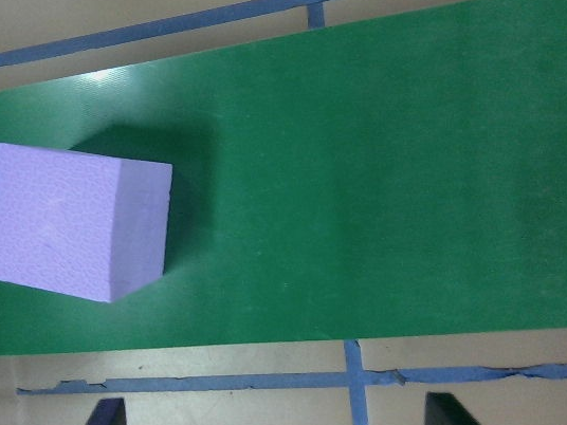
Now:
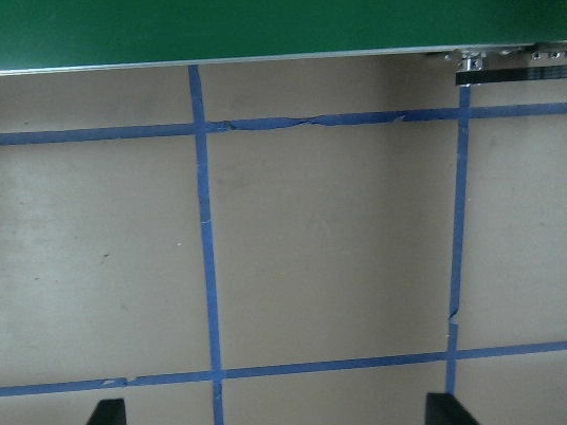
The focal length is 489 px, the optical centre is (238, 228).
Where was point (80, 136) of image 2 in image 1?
[201, 385]
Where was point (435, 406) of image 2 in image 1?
on the gripper
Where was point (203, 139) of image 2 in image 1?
[361, 392]
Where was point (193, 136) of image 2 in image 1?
[346, 389]
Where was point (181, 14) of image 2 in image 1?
[327, 275]
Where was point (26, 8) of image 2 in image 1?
hidden
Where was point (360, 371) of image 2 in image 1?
out of view
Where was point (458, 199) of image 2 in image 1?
out of view
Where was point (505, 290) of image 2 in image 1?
out of view
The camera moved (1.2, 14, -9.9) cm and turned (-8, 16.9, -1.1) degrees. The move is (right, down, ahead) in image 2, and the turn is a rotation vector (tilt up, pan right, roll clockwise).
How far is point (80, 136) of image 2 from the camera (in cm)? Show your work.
Same point in image 1: (201, 385)
Lens distortion: small
With the camera's turn undone = (201, 385) rotated by (8, -16.9, 1.1) degrees = (49, 318)
Shift in y = 318 - 136 = 182 px
Pixels from centre = 318 - 228 = 90 px
Depth = (focal length * move down - pixels from centre * move ahead) / shift = (489 * 14 - 90 * (-9.9)) / 182 = (6846 - (-891)) / 182 = 7737 / 182 = 42.5 cm
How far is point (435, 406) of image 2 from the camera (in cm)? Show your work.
Same point in image 1: it moves with the camera, so can't triangulate
Depth ≈ 13.7 cm
